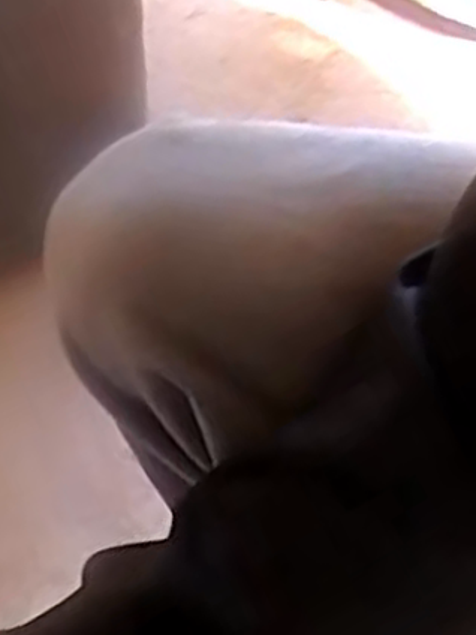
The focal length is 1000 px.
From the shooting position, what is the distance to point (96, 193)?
14.23 inches

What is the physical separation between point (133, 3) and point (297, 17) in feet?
1.565

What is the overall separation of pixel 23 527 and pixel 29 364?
0.504 feet

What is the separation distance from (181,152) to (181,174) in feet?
0.040

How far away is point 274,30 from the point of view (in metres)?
1.310

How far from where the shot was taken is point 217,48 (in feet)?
4.185

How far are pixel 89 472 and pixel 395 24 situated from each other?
757mm

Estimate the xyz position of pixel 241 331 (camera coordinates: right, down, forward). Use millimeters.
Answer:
(1, 5, 348)

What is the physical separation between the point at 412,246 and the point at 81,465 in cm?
52.3

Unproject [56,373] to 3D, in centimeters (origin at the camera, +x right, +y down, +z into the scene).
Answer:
(-15.9, 4.8, 87.3)

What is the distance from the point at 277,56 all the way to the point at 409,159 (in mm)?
928

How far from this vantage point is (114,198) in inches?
14.00

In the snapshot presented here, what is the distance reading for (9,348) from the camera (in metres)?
0.885

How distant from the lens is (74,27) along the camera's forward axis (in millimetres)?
867

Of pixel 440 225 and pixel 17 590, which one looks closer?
pixel 440 225

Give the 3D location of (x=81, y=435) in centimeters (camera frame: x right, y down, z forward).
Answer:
(-13.1, 9.7, 83.5)

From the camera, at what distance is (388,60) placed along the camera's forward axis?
122.2cm

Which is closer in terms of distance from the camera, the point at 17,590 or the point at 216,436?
the point at 216,436

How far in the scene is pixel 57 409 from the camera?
850 millimetres

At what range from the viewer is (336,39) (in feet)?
4.179
